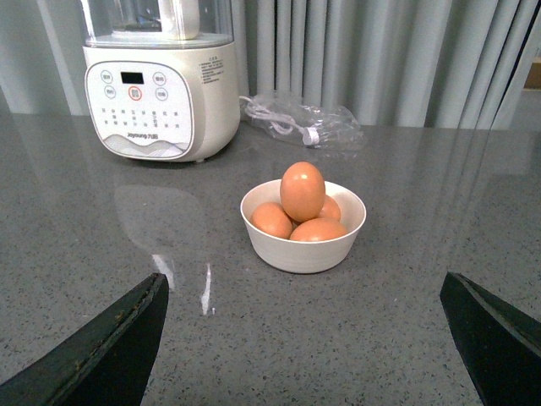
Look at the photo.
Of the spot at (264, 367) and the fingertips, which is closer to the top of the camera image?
the fingertips
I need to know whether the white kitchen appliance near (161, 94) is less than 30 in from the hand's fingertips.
yes
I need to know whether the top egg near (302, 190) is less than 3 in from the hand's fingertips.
no
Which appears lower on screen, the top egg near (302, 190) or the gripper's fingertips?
the gripper's fingertips
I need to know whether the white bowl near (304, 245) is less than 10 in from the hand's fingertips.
yes
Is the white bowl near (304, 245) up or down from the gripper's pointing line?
down
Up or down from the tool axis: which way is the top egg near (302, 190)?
down
